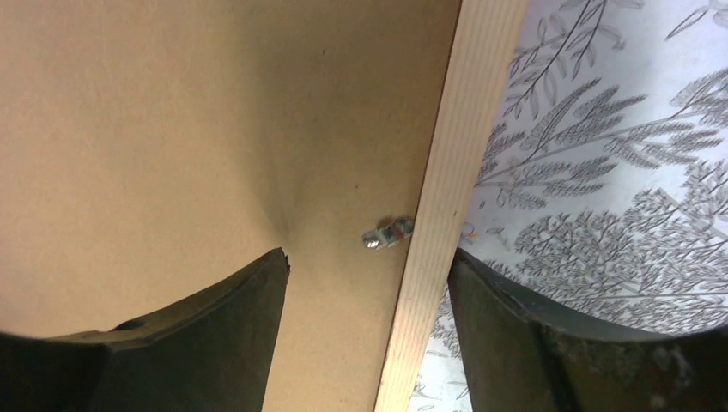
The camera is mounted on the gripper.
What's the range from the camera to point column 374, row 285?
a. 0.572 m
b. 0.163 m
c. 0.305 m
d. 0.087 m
b. 0.163 m
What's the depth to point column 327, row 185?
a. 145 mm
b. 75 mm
a. 145 mm
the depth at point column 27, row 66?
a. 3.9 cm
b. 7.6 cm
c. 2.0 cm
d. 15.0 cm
d. 15.0 cm
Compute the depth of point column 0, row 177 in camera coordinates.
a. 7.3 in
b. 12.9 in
a. 7.3 in
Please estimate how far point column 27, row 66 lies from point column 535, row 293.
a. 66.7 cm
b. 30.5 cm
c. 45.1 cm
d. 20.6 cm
d. 20.6 cm
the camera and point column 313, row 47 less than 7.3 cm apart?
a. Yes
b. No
b. No
